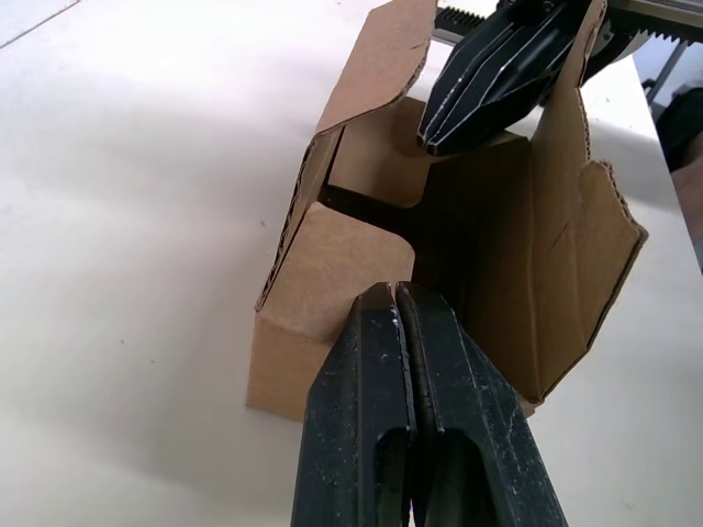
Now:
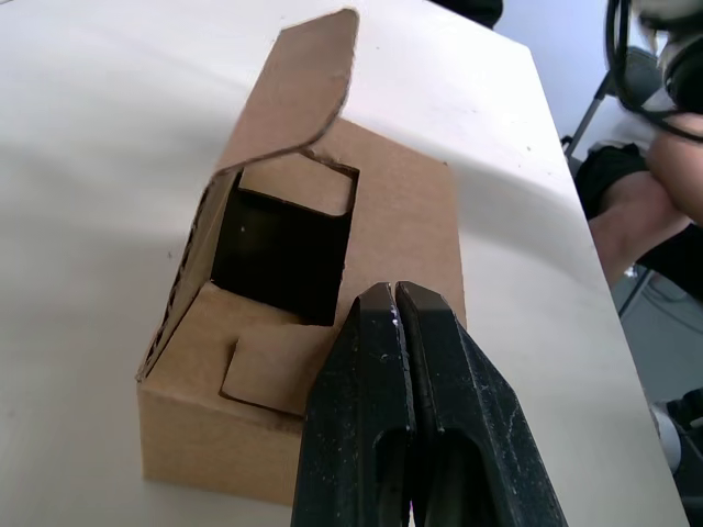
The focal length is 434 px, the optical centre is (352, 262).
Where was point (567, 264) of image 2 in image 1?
[648, 221]
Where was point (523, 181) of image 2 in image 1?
[600, 135]
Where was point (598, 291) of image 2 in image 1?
[681, 250]
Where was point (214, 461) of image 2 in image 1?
hidden
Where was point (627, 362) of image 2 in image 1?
out of view
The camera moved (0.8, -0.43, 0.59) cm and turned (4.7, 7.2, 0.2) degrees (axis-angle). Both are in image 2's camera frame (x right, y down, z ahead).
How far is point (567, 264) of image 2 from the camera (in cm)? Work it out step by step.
In image 1: (648, 221)
Lens distortion: small
With the camera's turn undone = (648, 221) rotated by (-4.7, -7.2, -0.2) degrees = (573, 258)
Disparity in x = 573 - 567 = 6 px, too small to triangulate
Estimated depth ≈ 26.3 cm
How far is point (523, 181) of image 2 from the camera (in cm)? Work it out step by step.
In image 1: (600, 135)
Lens distortion: small
With the camera's turn undone = (600, 135) rotated by (-4.7, -7.2, -0.2) degrees = (528, 178)
Disparity in x = 528 - 523 = 5 px, too small to triangulate
Estimated depth ≈ 31.9 cm
